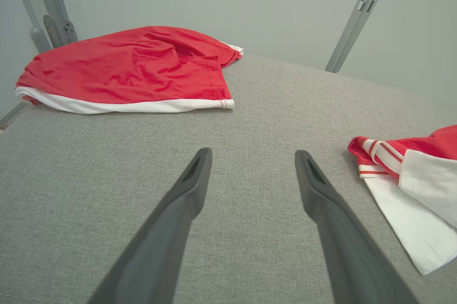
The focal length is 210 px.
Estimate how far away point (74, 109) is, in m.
0.247
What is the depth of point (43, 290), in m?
0.149
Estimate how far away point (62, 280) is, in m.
0.155
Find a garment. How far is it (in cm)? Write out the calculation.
Position in the image: (145, 69)
Endpoints: (24, 72), (221, 68)
Size in pixels = √((221 − 24)² + (72 − 68)²) = 197 px
Actual size ≈ 27.8 cm
Depth = focal length × actual size / size in pixels = 210 × 27.8 / 197 = 29.6 cm
